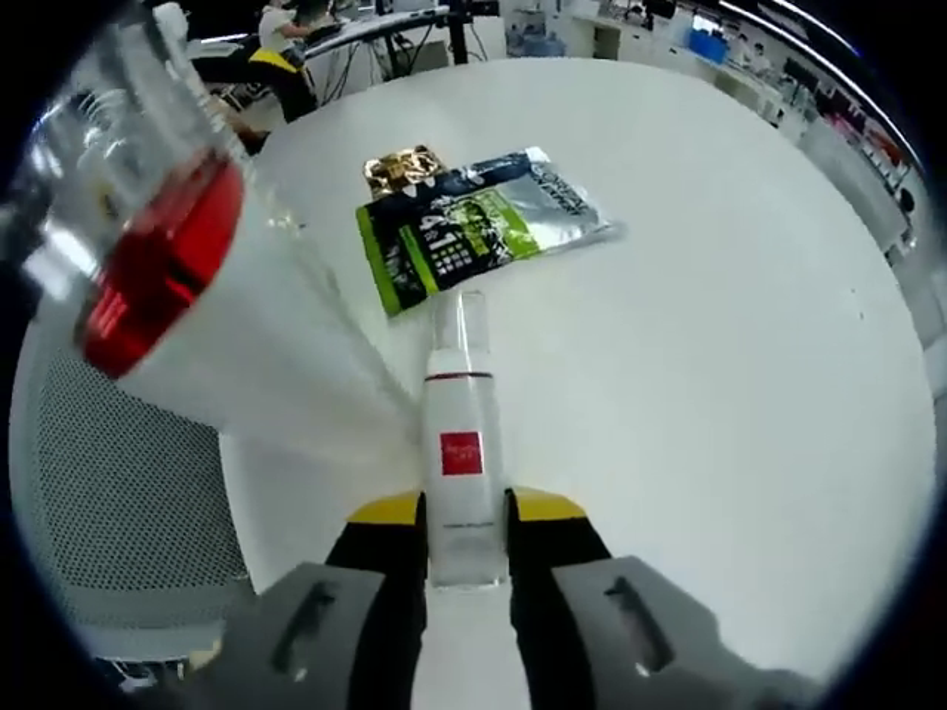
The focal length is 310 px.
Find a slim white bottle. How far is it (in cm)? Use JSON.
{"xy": [463, 444], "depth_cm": 10.7}
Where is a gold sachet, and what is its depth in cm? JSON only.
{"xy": [397, 167], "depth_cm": 22.8}
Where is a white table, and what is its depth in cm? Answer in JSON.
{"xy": [710, 340], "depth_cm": 13.8}
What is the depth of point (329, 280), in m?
0.181
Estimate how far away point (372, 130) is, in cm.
27.8
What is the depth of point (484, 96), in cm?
29.2
